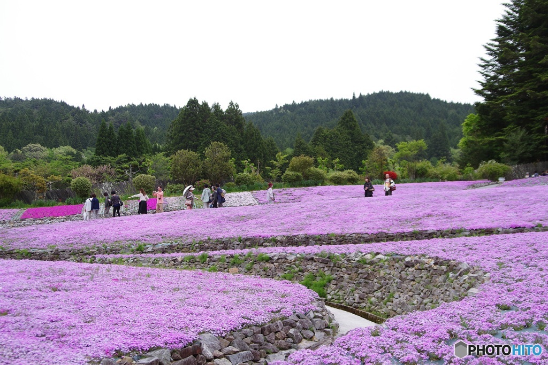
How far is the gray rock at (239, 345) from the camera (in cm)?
596.9
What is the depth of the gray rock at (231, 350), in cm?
578.1
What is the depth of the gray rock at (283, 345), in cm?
650.4
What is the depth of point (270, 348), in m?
6.281
